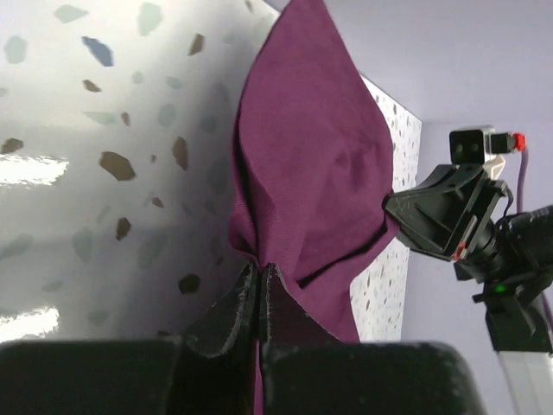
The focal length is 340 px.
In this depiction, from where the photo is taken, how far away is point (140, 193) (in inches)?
7.21

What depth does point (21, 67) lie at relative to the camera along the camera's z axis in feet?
0.437

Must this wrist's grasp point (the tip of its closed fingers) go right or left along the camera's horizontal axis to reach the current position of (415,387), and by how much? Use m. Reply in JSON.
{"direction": "right", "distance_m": 0.020}

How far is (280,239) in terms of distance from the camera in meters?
0.177

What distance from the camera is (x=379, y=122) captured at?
0.280 meters

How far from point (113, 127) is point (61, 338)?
4.09 inches

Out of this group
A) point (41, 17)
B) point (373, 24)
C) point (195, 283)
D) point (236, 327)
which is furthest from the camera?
point (373, 24)

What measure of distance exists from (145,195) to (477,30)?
31.4 cm

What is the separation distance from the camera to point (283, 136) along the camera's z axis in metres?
0.203

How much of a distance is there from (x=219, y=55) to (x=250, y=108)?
2.47 inches

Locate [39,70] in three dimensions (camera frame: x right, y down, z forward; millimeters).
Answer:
(-101, -58, 138)

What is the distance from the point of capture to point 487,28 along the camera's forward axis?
0.293 m

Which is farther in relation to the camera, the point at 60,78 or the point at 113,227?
the point at 113,227

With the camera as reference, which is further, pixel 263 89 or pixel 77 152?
pixel 263 89

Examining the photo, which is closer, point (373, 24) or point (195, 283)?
point (195, 283)

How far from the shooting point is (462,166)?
0.353 metres

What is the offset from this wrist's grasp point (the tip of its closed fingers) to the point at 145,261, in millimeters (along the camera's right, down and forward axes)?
(-69, 5, 42)

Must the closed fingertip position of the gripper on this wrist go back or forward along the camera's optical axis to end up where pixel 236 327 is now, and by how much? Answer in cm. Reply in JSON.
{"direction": "back", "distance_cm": 6.8}

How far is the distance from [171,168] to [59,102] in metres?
0.066

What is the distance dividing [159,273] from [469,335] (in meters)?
0.796

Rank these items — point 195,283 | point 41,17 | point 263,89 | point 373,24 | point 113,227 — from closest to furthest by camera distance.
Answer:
point 41,17
point 113,227
point 263,89
point 195,283
point 373,24

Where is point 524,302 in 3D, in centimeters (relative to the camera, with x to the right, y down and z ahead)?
(25.8, 9.8, 35.4)

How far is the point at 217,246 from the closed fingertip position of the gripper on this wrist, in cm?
9.7

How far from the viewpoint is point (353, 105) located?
25.5cm

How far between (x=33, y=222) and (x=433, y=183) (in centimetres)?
33.5

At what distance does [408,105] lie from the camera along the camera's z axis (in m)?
0.597

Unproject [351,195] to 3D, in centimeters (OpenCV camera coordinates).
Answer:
(5.4, -1.1, 26.5)
